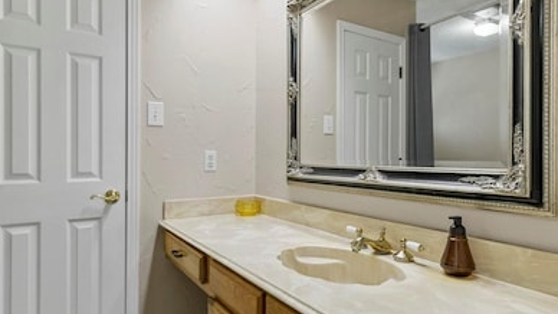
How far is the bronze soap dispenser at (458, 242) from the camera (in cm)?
102.0
